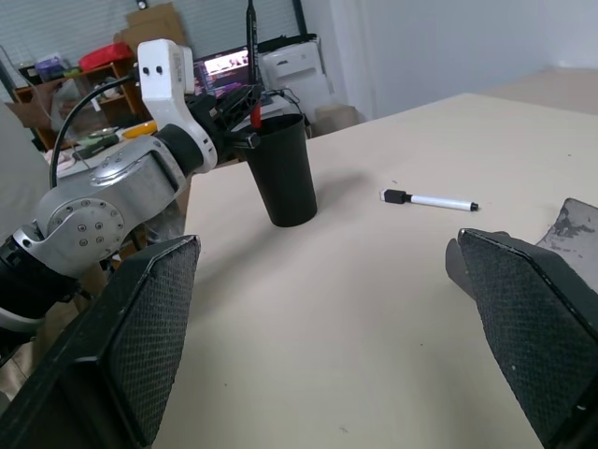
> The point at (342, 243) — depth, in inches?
15.1 in, roughly.
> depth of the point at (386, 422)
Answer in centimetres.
Maybe 20.8 cm.
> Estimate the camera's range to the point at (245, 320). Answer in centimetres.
Estimated at 31.9 cm.
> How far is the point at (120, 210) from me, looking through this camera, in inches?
I'd say 11.3 in.
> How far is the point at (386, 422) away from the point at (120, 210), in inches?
Somewhere around 9.4 in.
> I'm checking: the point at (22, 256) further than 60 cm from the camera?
no
